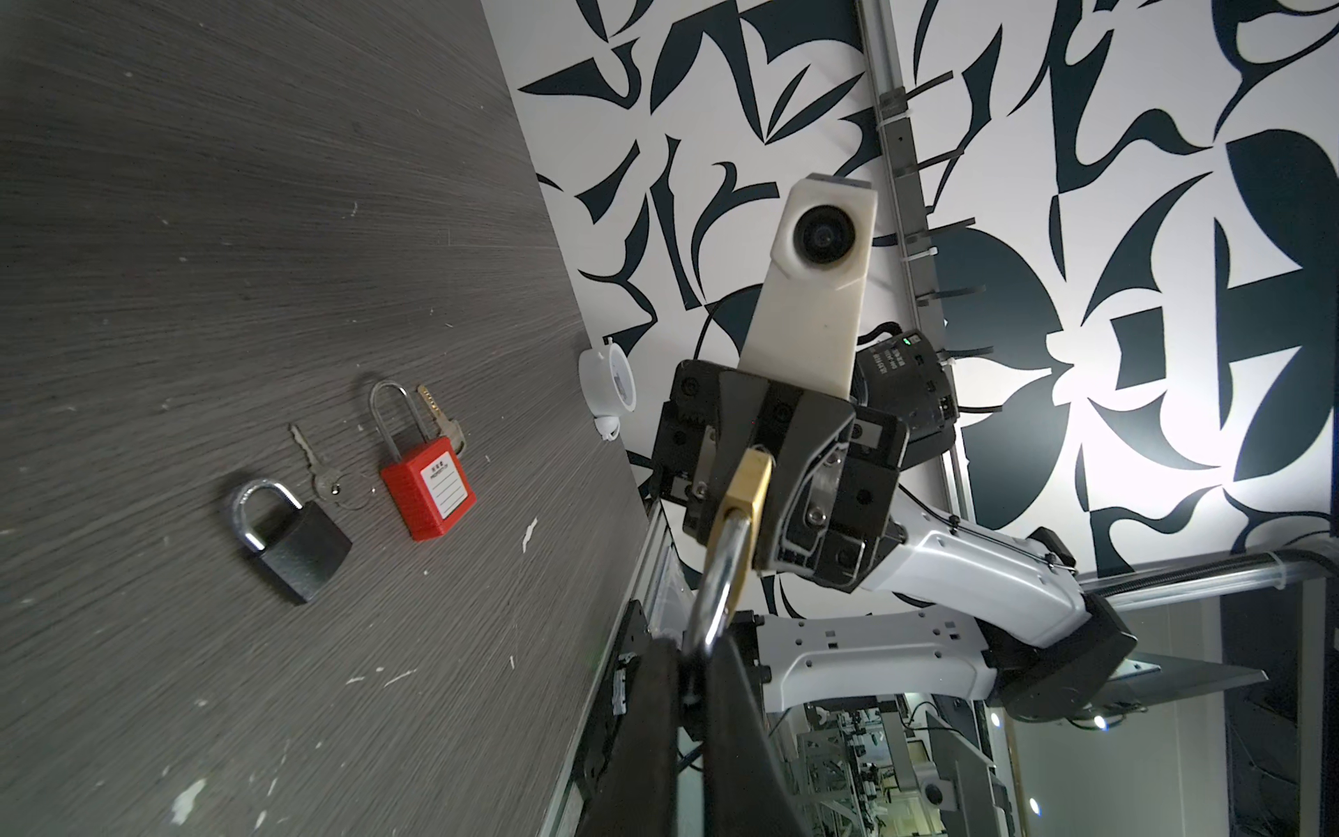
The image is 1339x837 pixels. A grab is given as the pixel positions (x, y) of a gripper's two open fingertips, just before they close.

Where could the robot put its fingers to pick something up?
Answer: [[356, 504], [446, 425]]

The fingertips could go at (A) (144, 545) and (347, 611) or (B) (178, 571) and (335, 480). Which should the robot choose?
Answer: B

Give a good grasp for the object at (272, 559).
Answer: [[227, 589], [321, 490]]

